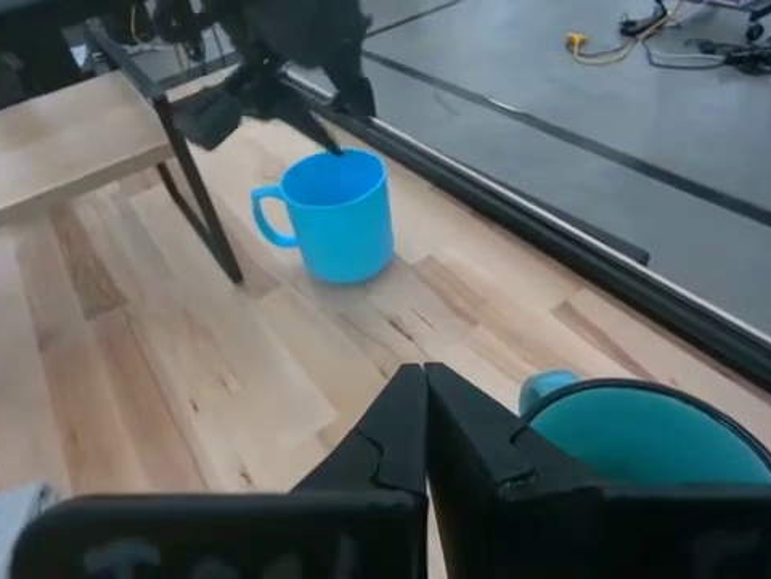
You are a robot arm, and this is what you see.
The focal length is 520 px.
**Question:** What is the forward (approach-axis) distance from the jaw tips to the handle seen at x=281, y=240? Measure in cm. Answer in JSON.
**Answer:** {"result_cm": 36.0}

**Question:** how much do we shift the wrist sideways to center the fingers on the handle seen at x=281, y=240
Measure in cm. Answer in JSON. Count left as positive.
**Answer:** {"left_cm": 8.9}

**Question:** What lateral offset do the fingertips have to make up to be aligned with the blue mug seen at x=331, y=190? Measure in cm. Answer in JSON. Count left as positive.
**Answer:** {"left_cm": 4.3}

